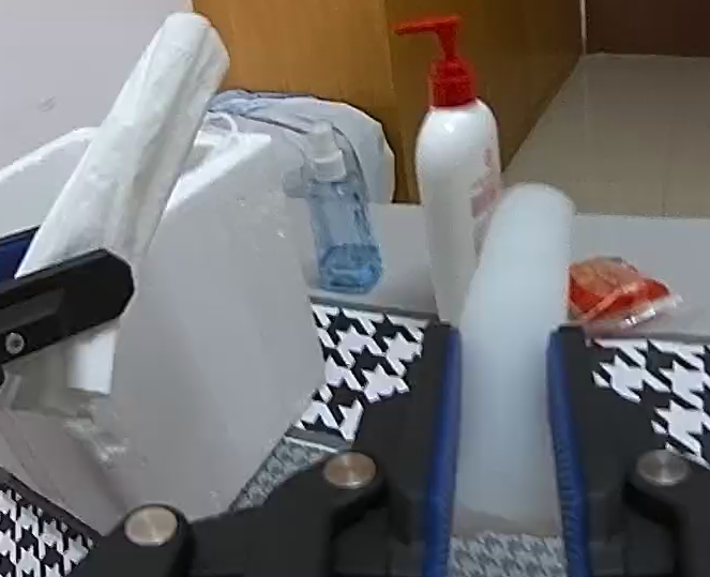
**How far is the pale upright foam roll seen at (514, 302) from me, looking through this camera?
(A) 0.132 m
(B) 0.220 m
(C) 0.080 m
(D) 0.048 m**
A

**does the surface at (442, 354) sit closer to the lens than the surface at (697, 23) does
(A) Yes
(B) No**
A

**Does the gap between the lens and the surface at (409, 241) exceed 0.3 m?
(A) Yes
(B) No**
A

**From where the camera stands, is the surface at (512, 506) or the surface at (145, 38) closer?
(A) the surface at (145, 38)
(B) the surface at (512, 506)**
B

